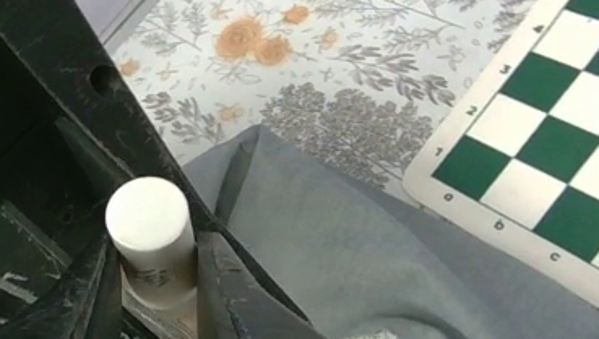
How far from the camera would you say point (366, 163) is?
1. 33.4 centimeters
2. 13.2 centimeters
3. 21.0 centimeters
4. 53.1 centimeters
4. 53.1 centimeters

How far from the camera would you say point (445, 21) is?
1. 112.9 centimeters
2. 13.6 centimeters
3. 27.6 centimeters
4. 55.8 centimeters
4. 55.8 centimeters

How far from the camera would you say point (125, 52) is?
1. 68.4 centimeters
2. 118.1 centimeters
1. 68.4 centimeters

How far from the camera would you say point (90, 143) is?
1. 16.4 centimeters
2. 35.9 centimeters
1. 16.4 centimeters

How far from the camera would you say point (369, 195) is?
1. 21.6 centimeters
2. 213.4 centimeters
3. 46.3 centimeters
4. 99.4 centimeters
3. 46.3 centimeters

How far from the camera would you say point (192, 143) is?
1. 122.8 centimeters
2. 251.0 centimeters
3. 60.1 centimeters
3. 60.1 centimeters

